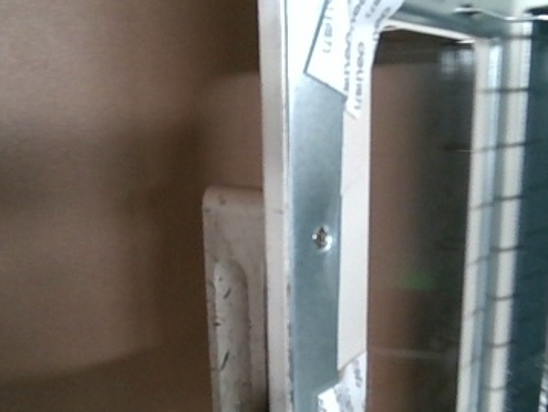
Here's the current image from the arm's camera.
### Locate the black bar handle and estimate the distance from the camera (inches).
Black bar handle not visible

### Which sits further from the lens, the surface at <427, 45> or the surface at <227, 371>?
surface at <427, 45>

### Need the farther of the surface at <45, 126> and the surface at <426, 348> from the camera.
surface at <426, 348>

